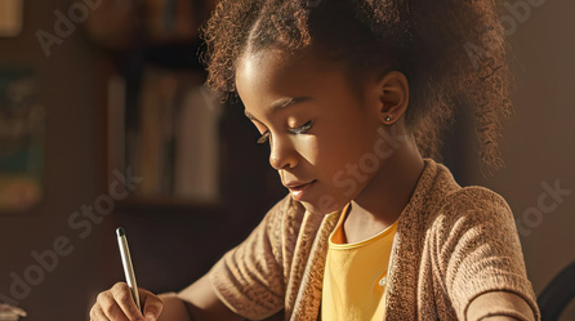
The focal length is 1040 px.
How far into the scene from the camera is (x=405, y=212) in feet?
3.97

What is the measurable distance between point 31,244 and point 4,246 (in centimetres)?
7

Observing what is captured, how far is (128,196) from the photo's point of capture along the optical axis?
8.83 feet

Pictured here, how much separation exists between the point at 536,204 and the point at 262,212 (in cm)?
62

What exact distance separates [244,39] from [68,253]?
159cm

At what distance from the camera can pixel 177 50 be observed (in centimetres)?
254

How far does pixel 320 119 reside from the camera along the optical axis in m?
1.20

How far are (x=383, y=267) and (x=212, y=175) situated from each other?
4.01ft

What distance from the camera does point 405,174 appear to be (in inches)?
50.2

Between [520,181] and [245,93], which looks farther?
[520,181]

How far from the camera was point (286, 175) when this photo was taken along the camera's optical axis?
1222 millimetres

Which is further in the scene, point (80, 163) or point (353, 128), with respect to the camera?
point (80, 163)

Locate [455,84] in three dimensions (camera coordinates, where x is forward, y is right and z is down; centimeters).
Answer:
(132, 21, -9)

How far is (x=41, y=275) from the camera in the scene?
278 cm

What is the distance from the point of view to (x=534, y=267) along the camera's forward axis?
2421 millimetres

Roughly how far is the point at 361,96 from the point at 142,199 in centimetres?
147

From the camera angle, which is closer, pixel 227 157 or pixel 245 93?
pixel 245 93

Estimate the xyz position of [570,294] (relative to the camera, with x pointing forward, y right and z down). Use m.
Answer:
(1.42, 0.37, 0.18)

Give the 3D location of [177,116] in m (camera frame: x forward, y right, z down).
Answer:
(2.53, -0.27, -0.11)

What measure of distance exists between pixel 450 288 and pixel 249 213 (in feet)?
4.40

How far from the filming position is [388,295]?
1.17 metres
